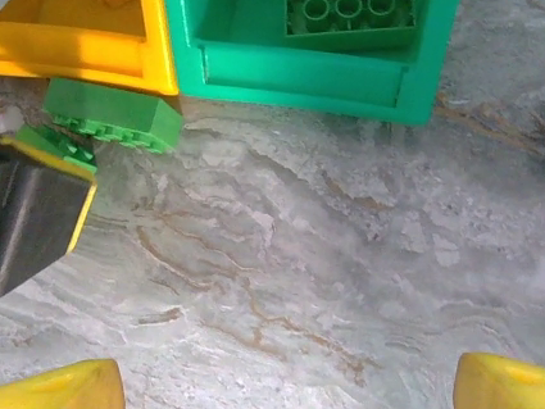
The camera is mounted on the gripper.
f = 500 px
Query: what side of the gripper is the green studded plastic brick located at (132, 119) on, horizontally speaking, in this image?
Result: Left.
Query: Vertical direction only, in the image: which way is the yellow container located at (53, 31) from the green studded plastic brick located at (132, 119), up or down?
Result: Up.
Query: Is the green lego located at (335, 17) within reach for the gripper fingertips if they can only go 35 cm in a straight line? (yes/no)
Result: Yes.
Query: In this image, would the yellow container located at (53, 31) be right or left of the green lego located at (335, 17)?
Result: Left.
